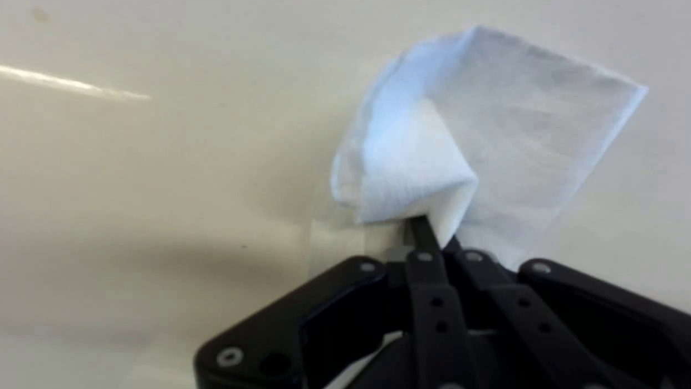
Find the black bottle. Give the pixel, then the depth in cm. Not found.
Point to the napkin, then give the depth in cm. (524,118), 16cm
